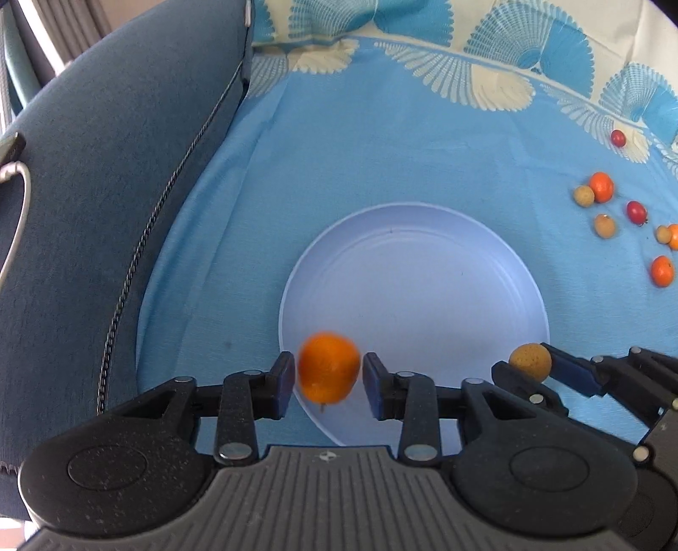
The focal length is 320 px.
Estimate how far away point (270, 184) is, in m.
0.286
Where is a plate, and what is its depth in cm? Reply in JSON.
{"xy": [424, 288], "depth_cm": 23.1}
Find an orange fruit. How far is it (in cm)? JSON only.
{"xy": [328, 368], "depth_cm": 13.4}
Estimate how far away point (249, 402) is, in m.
0.082
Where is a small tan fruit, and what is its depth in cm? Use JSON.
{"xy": [530, 358], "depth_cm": 15.1}
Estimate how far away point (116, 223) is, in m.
0.192
